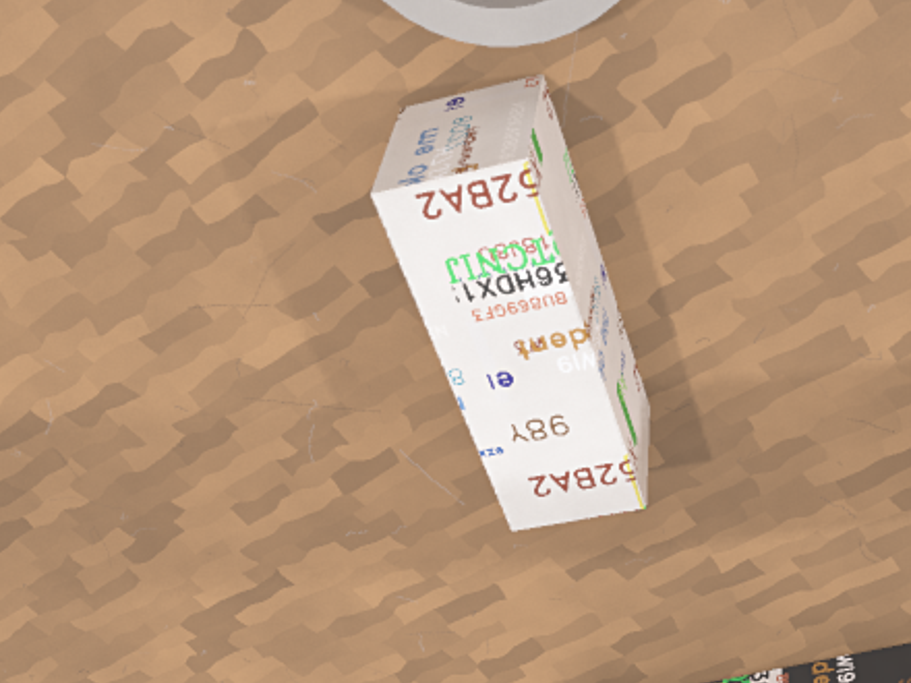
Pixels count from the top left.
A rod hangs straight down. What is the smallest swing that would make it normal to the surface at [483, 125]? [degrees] 90°
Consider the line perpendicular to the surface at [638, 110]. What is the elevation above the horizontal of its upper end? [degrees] 90°
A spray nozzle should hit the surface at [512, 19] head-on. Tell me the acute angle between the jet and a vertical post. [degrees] 2°
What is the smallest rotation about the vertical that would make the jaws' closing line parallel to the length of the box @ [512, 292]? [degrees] 73°
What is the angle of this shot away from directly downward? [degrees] 36°
